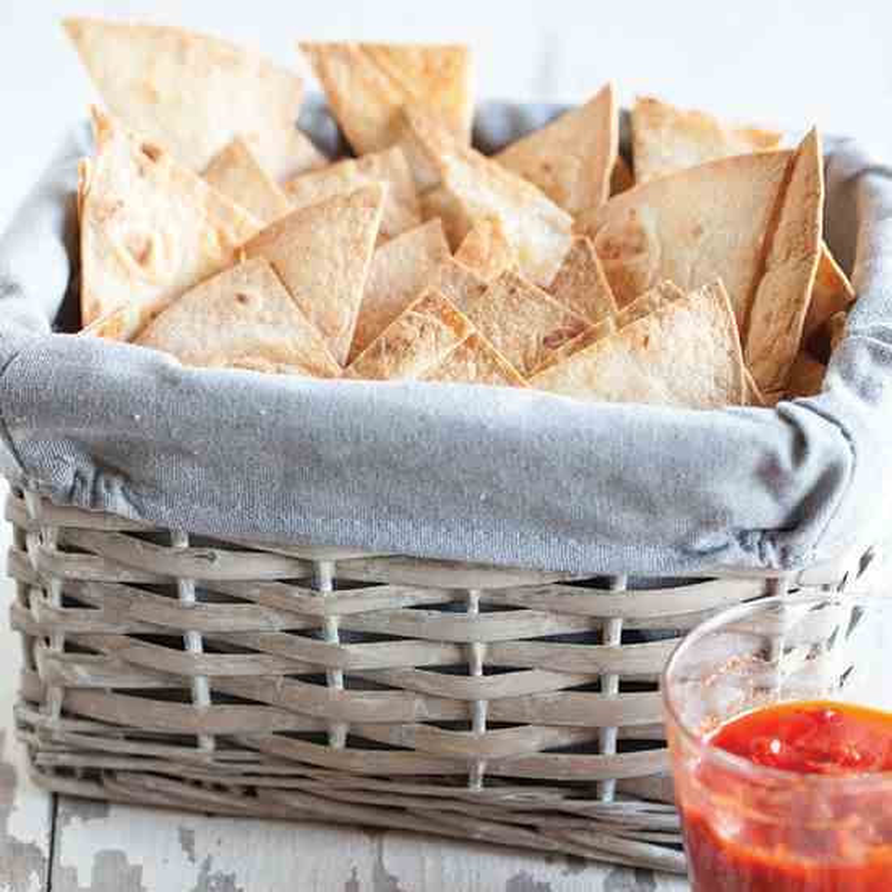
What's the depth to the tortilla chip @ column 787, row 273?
approximately 0.81 m

